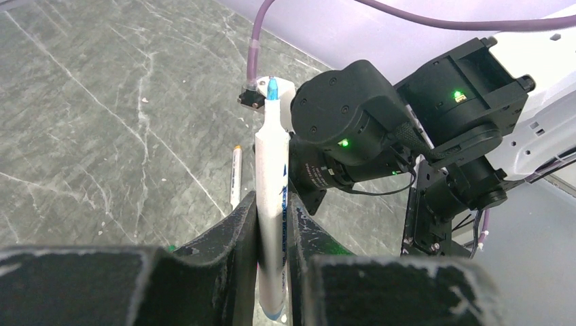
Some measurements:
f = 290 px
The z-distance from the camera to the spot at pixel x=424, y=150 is 23 centimeters.
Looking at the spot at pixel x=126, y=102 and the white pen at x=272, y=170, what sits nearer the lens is the white pen at x=272, y=170.
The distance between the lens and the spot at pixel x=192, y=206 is 37 centimeters.
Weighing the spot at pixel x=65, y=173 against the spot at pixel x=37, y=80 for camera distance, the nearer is the spot at pixel x=65, y=173.
